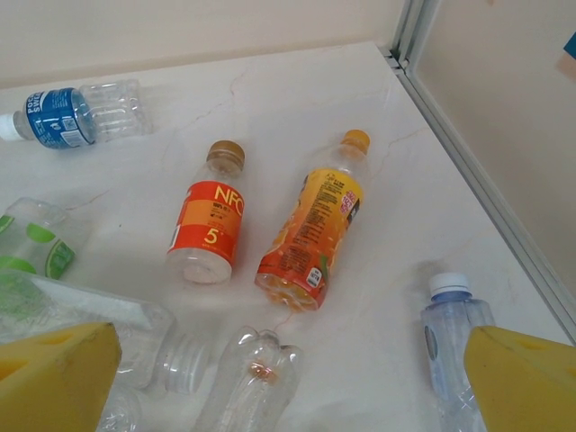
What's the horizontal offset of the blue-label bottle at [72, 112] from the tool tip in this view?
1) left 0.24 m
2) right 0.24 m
1
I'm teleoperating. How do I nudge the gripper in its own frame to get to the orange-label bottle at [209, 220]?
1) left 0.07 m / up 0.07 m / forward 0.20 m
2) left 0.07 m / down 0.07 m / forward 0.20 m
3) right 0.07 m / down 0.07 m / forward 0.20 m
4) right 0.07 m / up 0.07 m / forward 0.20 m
2
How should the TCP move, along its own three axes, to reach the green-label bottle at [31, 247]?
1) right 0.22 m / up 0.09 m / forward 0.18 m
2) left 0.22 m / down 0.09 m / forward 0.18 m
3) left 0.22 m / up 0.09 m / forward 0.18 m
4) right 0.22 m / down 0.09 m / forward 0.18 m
2
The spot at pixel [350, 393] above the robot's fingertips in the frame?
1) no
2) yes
1
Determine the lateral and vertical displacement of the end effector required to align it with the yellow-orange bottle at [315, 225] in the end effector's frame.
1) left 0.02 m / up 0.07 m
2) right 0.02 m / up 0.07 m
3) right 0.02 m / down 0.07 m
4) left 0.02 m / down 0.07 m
3
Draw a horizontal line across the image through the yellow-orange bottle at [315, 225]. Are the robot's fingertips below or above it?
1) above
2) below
2
